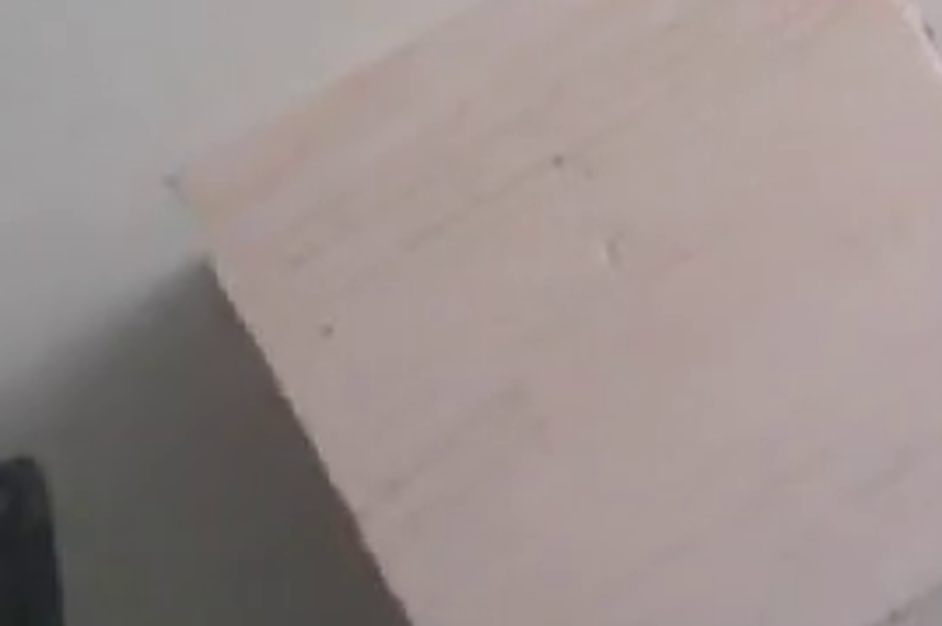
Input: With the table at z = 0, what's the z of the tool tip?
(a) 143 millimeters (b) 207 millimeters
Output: a
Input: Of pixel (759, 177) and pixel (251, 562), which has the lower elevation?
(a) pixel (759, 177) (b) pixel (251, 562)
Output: b
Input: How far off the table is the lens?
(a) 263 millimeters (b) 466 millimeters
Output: a
